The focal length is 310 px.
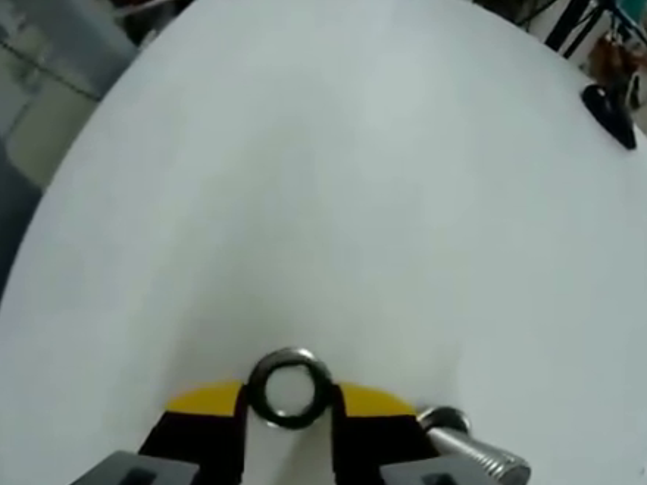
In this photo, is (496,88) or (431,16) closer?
(496,88)

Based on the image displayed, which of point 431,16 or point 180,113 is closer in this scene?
point 180,113

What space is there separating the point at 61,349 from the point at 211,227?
4.02 inches

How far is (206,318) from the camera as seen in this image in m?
0.123

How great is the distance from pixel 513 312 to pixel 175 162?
0.640 feet

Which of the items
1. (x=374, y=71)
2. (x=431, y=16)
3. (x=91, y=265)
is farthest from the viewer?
(x=431, y=16)

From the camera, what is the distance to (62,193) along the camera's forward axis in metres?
0.132

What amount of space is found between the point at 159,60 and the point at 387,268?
0.665 feet

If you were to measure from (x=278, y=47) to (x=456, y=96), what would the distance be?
0.126m

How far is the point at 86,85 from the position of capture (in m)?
0.168

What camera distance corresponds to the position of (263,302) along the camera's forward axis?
129mm

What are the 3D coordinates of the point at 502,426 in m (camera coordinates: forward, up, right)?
(0.121, -0.093, 0.097)

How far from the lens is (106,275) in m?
0.122

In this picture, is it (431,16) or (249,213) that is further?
(431,16)

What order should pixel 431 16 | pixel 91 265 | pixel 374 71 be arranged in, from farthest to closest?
pixel 431 16, pixel 374 71, pixel 91 265

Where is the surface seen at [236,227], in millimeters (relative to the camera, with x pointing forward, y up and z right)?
(138, 7, -40)

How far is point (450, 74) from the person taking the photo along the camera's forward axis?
194 mm

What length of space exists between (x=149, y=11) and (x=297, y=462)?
69.4 cm

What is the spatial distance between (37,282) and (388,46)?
278 mm

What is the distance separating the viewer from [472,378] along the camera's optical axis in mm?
128

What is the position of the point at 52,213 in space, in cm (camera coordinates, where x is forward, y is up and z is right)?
(12.8, 1.8, -15.4)

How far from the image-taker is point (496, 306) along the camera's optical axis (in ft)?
0.462

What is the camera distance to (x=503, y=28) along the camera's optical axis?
0.817 feet
